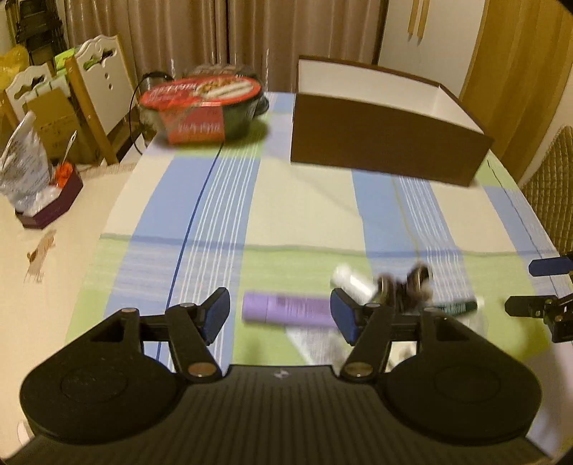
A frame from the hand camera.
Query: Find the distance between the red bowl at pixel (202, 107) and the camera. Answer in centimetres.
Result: 35.7
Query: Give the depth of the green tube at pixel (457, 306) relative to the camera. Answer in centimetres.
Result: 21.5
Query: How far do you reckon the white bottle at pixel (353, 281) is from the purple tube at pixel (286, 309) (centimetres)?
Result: 7.4
